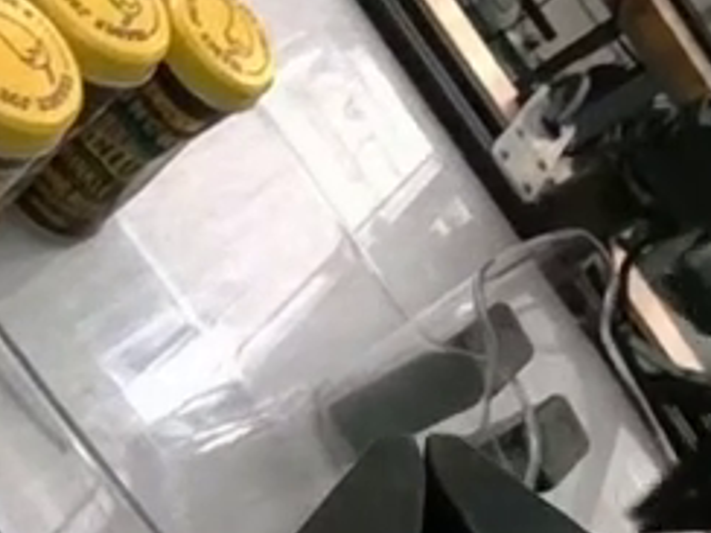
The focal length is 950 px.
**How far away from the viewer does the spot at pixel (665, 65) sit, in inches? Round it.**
approx. 62 inches

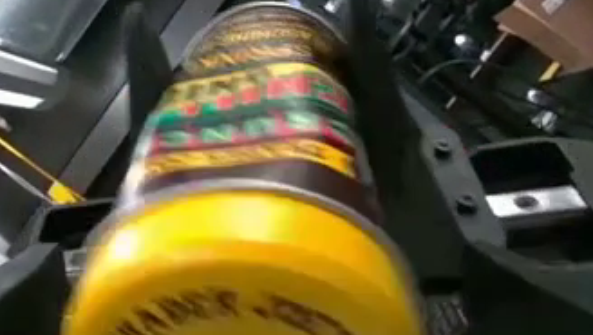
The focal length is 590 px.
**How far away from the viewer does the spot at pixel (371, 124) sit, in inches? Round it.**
approx. 6 inches

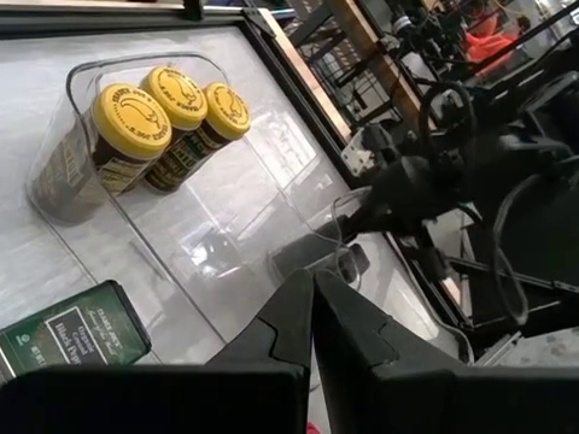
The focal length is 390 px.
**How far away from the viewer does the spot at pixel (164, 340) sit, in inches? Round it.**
approx. 12 inches

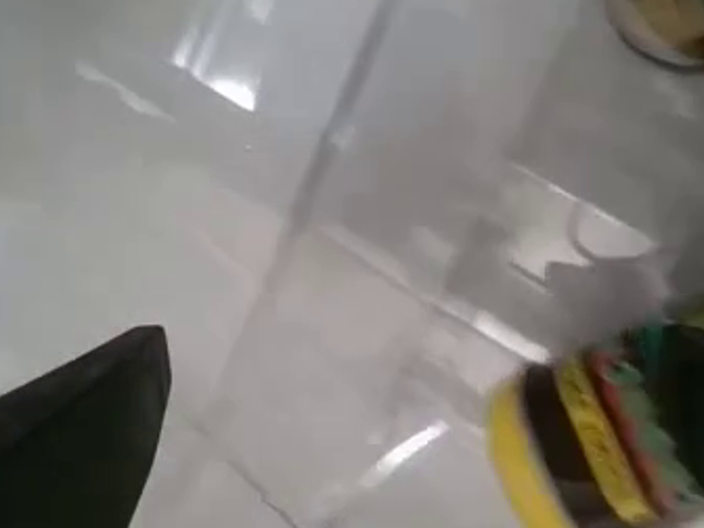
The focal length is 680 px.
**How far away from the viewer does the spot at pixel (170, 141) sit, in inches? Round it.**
approx. 11 inches

